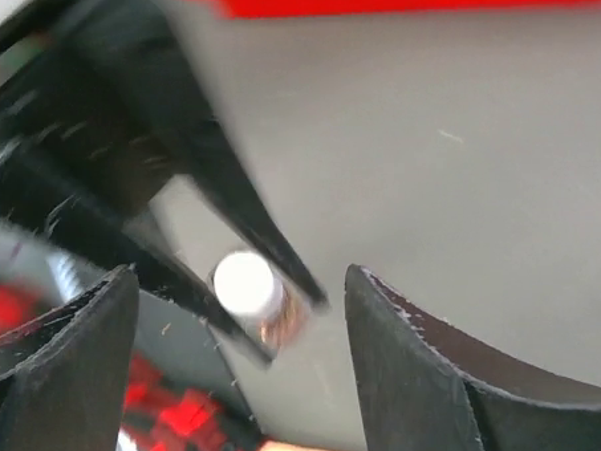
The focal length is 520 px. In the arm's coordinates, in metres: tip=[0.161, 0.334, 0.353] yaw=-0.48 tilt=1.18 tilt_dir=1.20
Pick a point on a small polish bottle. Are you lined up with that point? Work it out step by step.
Small polish bottle: pixel (263, 313)
Going straight down, the gripper lands at: (256, 282)
Error right in the picture ≈ 0.000 m
Error up in the picture ≈ -0.009 m
Picture right, in the arm's axes = (cos(yaw), sin(yaw)) = (cos(-0.48), sin(-0.48)) = (0.887, -0.462)
Picture up, in the arm's axes = (-sin(yaw), cos(yaw)) = (0.462, 0.887)
Move = error right × picture right + error up × picture up = 0.000 × (0.887, -0.462) + (-0.009) × (0.462, 0.887) = (-0.004, -0.008) m
Goal = tip + move = (0.161, 0.334) + (-0.004, -0.008) = (0.157, 0.326) m
Length of the move = √((-0.004)² + (-0.008)²) = 0.009 m
Lined up (within 0.02 m)? 0.009 < 0.02, so yes
